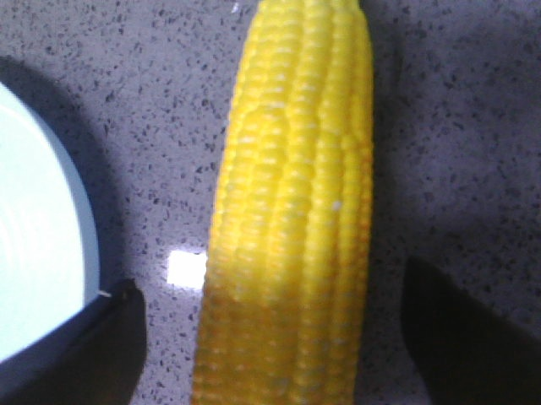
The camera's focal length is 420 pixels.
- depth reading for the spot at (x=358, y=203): 112 mm
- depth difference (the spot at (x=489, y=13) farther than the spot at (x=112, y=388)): 39 mm
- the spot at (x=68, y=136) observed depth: 180 mm
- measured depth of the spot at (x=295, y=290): 103 mm
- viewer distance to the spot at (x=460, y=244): 137 mm
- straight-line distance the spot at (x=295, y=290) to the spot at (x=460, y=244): 66 mm
